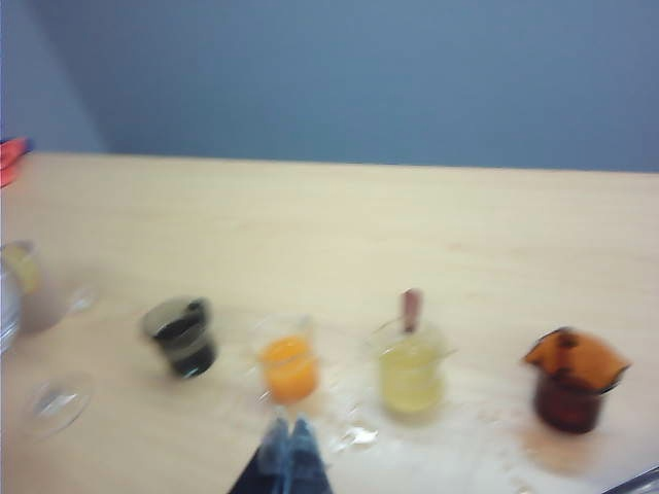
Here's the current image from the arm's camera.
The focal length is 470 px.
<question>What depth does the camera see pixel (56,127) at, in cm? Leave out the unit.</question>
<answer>226.8</answer>
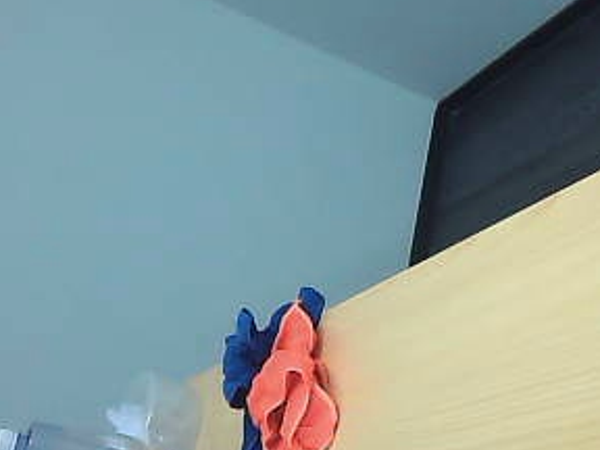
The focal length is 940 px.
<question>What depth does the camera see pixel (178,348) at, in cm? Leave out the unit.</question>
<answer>205.6</answer>
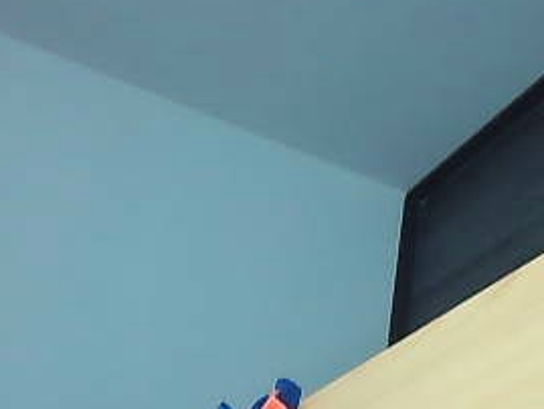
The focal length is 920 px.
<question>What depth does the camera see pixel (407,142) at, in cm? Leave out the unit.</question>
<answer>241.3</answer>
